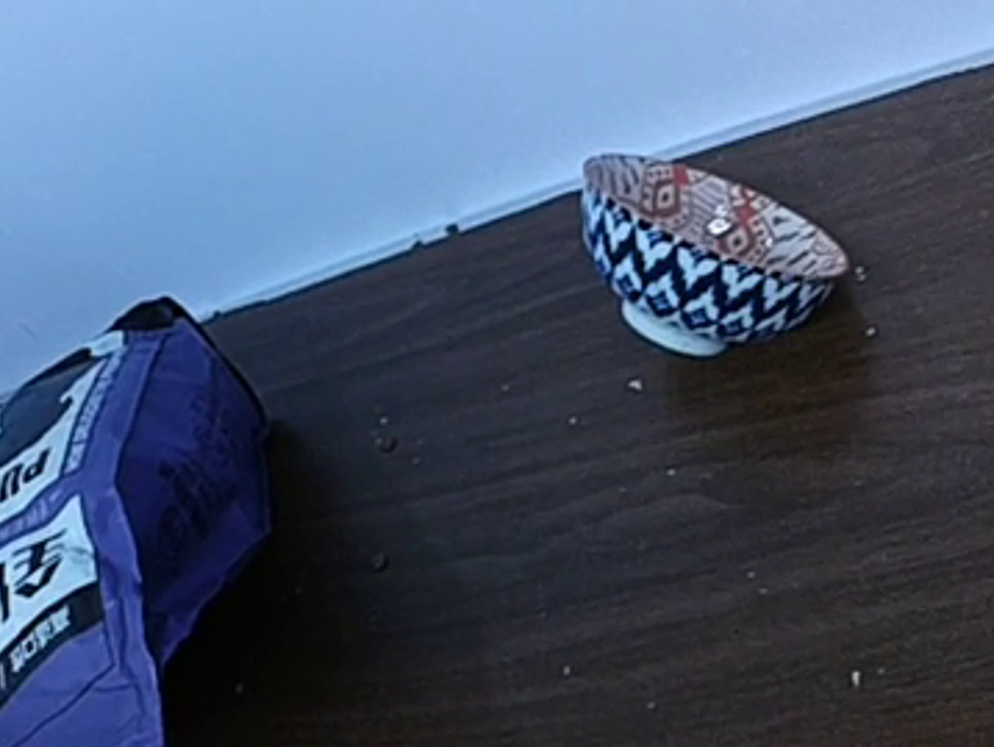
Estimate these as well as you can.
### Measure the width of the blue-patterned bowl at (712, 265) from the image. Tell me briefly.
Just about 9.7 centimeters.

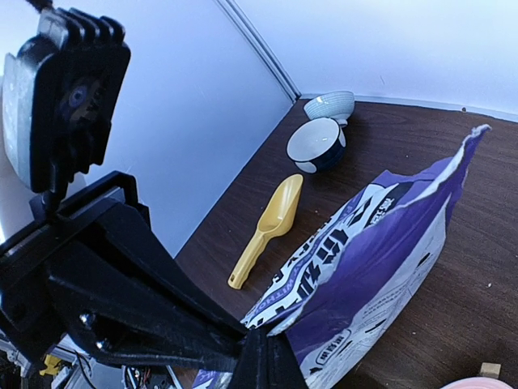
### Measure the width of the blue-and-white bowl at (316, 147) from the image. Tell me briefly.
Just about 10.3 centimeters.

